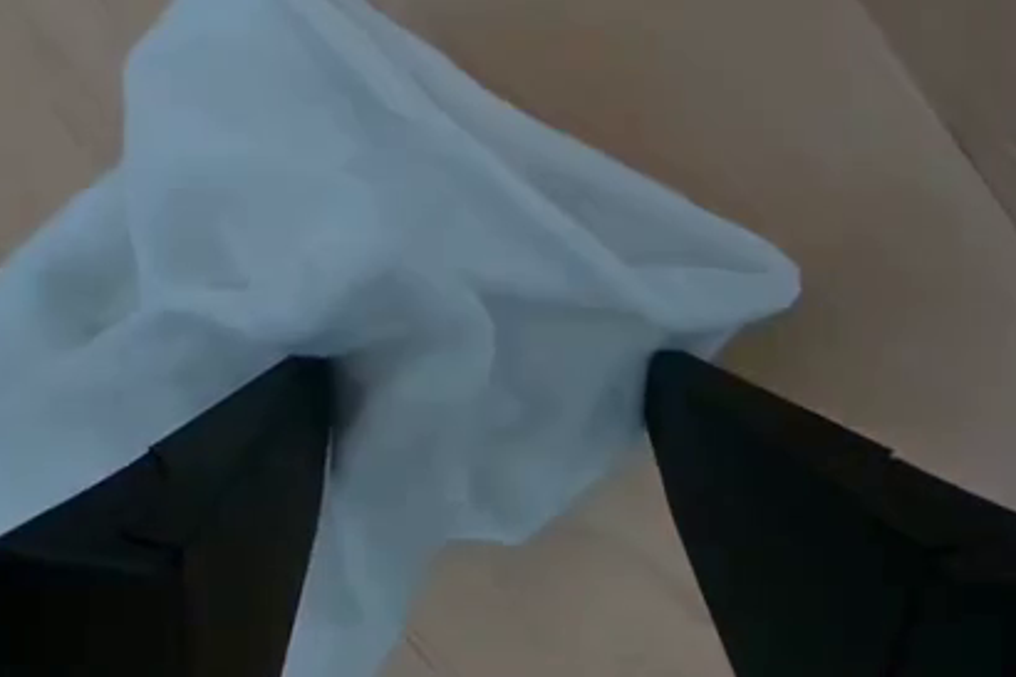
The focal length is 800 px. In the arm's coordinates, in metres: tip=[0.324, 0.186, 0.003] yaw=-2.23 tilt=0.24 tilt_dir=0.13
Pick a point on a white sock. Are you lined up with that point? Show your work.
White sock: at (355, 264)
Going straight down, the gripper lands at: (496, 370)
Offset right in the picture: about -0.019 m
Offset up in the picture: about 0.016 m
Picture right, in the arm's axes = (cos(yaw), sin(yaw)) = (cos(-2.23), sin(-2.23)) = (-0.612, -0.790)
Picture up, in the arm's axes = (-sin(yaw), cos(yaw)) = (0.790, -0.612)
Move = offset right * picture right + offset up * picture up = -0.019 * (-0.612, -0.790) + 0.016 * (0.790, -0.612) = (0.024, 0.005) m
New position = tip + move = (0.324, 0.186) + (0.024, 0.005) = (0.348, 0.191) m
Distance to move = sqrt(0.024^2 + 0.005^2) = 0.025 m
Lined up (within 0.02 m)? 0.025 >= 0.02, so no
